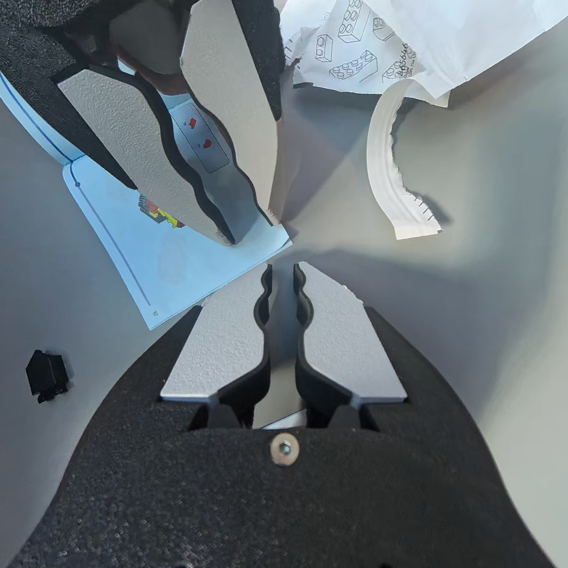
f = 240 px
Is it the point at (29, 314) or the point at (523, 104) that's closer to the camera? point at (29, 314)
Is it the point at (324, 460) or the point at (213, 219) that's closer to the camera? point at (324, 460)
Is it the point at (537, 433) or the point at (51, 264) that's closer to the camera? point at (537, 433)
